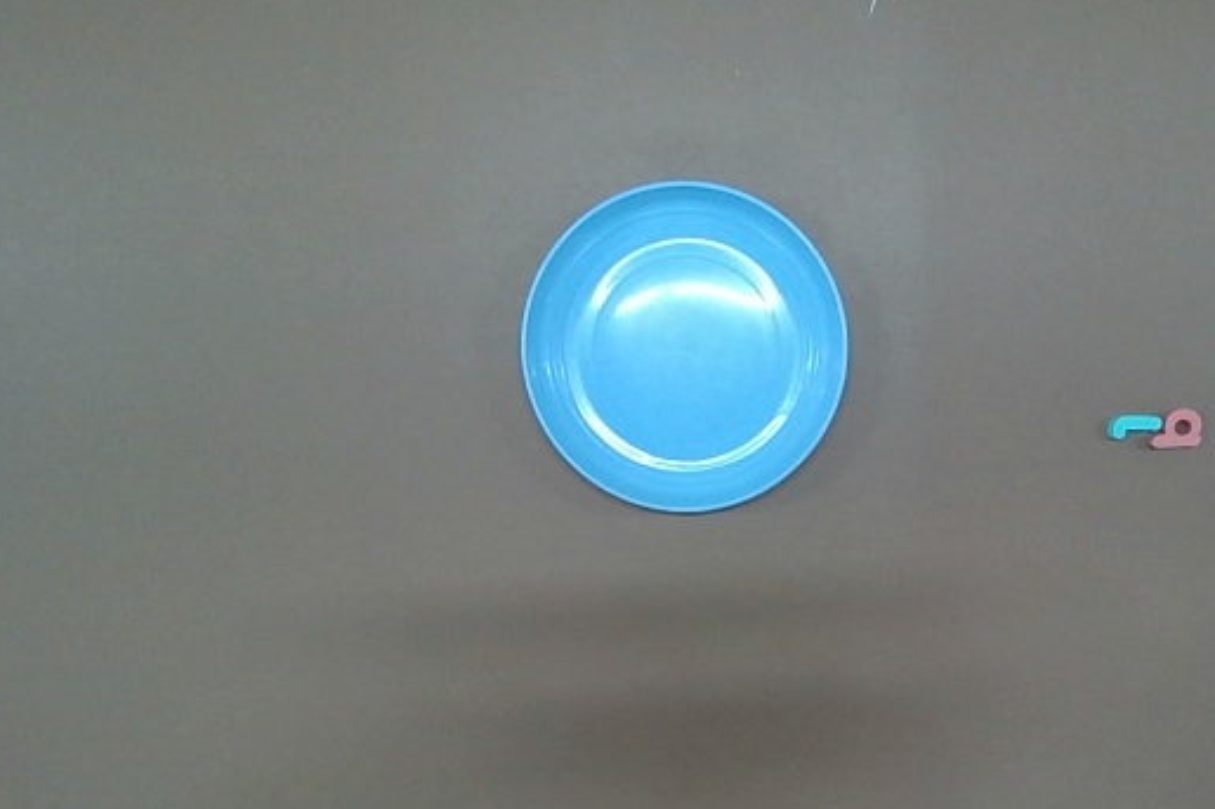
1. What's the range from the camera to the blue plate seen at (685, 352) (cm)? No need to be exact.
It's about 57 cm away.
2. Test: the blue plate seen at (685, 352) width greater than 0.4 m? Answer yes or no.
no
